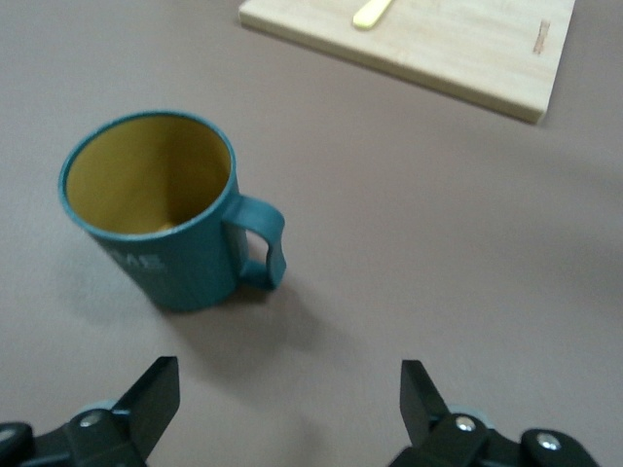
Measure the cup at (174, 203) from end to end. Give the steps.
Physical size: about 12.9 cm
Endpoints: (100, 129), (258, 288)
Size in pixels = sqrt((258 - 100)^2 + (288 - 129)^2) = 224 px
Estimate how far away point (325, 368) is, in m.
0.228
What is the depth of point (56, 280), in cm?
25.0
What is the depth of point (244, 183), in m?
0.302
